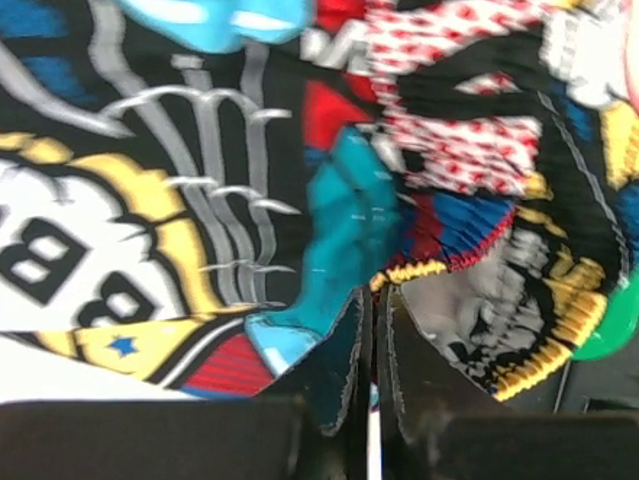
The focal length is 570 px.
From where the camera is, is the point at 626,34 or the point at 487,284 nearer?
the point at 626,34

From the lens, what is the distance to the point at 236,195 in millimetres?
195

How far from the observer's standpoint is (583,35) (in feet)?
0.467

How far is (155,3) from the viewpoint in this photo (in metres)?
0.169

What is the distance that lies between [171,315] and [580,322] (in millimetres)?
142

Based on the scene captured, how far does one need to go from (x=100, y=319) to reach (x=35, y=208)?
0.047m

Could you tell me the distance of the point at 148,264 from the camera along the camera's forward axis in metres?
0.206

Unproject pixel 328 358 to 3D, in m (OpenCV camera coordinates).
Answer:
(0.002, 0.020, 0.095)

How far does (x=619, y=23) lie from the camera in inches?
5.55

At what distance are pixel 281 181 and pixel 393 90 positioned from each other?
0.050m

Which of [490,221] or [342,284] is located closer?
[490,221]

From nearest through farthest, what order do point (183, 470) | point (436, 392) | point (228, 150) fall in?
1. point (183, 470)
2. point (436, 392)
3. point (228, 150)

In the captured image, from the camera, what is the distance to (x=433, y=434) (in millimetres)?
34

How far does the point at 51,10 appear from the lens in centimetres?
17.0

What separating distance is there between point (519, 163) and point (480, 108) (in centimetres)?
2.0

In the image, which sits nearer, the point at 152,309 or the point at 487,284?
the point at 487,284

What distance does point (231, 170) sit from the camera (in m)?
0.192

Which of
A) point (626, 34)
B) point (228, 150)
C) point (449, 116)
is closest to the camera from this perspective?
point (626, 34)

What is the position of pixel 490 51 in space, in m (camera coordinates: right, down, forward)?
(0.047, -0.052, 0.150)

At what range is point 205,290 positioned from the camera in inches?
8.31

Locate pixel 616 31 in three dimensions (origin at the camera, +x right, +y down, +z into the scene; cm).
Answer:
(7.9, -5.6, 14.1)

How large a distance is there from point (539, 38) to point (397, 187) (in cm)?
6.6
